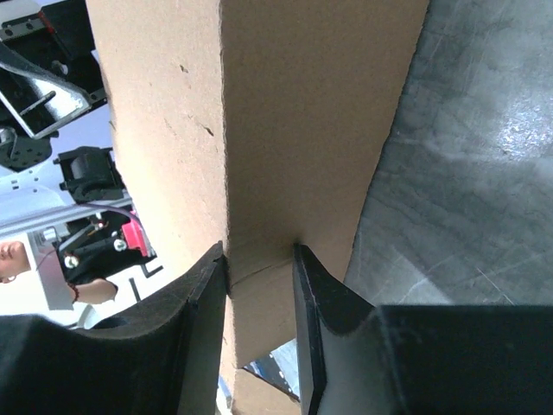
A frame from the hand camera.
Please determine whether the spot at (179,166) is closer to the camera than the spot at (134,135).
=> Yes
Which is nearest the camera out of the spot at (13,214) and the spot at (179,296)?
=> Closer: the spot at (179,296)
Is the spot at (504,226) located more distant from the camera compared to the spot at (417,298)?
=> No
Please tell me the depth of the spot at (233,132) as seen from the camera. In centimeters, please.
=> The camera is 9.7 cm from the spot at (233,132).
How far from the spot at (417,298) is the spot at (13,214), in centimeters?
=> Roughly 63.4 cm.
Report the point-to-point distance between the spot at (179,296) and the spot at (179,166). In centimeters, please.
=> The distance is about 8.5 cm.
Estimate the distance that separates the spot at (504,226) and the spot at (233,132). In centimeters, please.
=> Somewhere around 7.7 cm.
